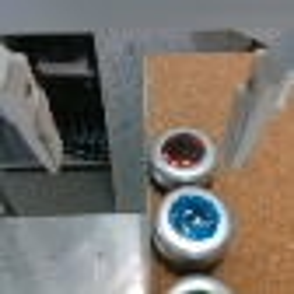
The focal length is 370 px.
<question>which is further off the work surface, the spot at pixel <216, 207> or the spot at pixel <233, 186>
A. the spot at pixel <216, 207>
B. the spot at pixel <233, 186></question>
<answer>A.</answer>
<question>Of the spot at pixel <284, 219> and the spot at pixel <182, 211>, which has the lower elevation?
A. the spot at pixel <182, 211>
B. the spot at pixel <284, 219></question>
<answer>B.</answer>
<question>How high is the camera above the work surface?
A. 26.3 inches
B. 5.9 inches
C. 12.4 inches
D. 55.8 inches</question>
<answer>C.</answer>
